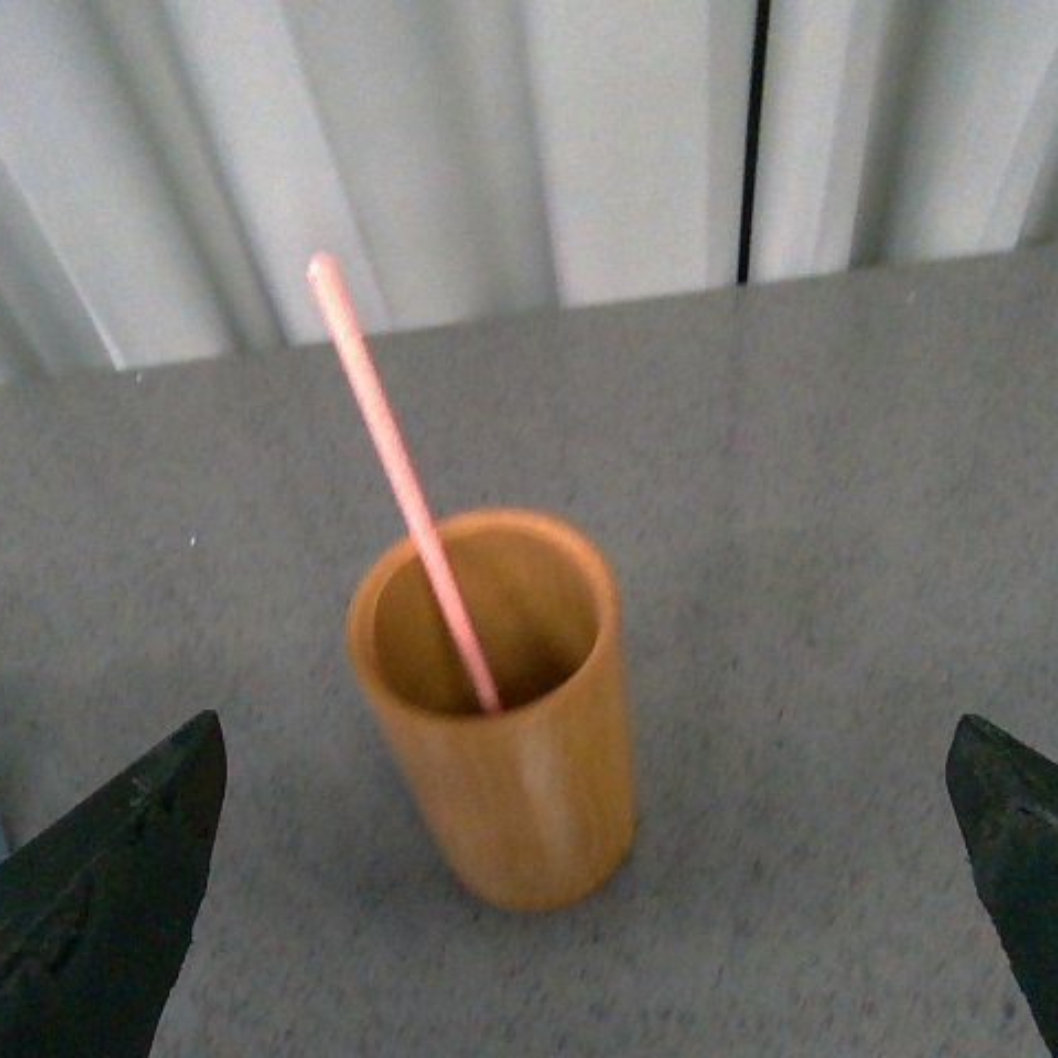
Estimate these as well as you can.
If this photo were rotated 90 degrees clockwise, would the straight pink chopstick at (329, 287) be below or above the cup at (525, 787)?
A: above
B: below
A
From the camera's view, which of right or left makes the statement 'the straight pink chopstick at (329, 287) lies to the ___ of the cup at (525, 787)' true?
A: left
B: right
A
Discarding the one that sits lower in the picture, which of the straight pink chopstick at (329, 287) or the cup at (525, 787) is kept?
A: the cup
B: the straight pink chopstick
B
